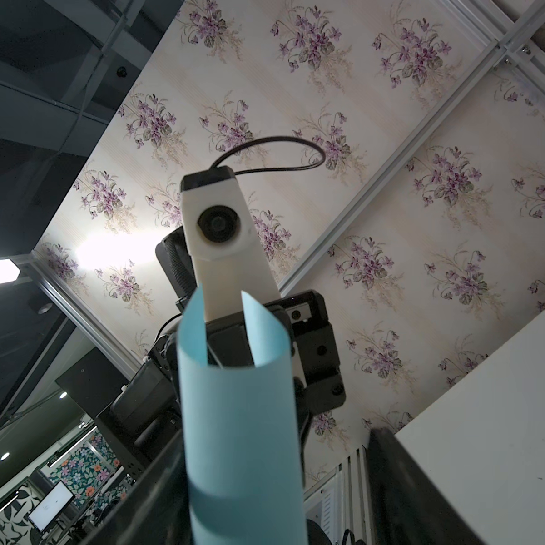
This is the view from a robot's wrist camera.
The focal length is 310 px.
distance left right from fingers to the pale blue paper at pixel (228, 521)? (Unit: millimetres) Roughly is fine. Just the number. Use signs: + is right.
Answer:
-12
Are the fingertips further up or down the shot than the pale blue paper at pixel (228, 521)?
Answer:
up
